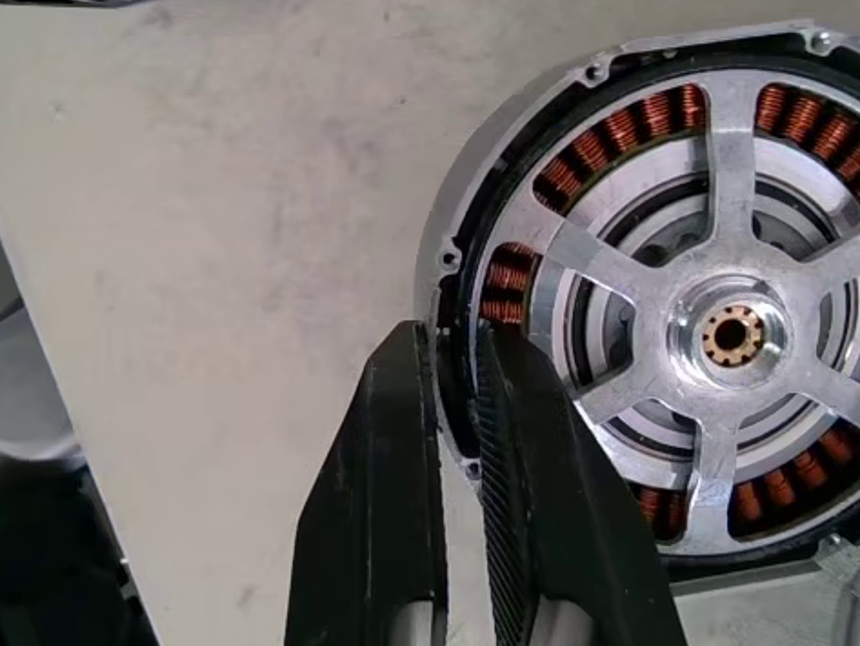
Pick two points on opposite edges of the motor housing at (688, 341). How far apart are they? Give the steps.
True size ~ 7.1 cm
Endpoints: (688, 37), (688, 561)
Size in the image = 561 - 37 = 524 px
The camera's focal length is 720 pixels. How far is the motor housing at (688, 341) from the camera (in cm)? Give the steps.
Distance from the camera = focal length * true size / size in the image = 720 * 7.1 / 524 = 9.8 cm
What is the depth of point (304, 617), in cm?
5.8
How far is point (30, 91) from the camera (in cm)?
21.9
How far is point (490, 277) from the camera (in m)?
0.100
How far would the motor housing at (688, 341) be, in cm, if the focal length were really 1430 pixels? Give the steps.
Distance from the camera = focal length * true size / size in the image = 1430 * 7.1 / 524 = 19.4 cm
